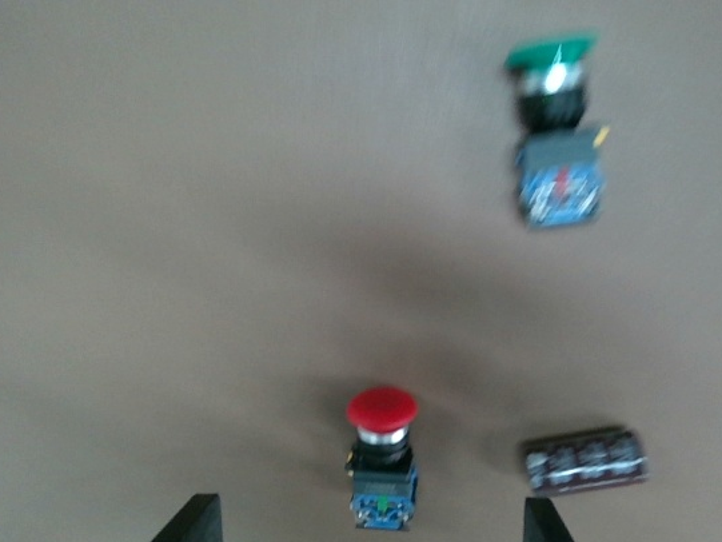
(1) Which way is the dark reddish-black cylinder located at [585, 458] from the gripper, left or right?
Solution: right
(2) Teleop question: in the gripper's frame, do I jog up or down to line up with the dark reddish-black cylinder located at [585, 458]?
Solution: down
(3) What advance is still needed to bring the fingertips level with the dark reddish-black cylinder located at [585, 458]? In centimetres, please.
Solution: about 11.3 centimetres
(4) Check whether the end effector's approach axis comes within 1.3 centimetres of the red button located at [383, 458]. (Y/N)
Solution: N
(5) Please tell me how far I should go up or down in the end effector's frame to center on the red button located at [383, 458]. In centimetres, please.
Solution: 2.8 centimetres down
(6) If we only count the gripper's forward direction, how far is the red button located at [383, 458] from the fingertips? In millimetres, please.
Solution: about 115 millimetres
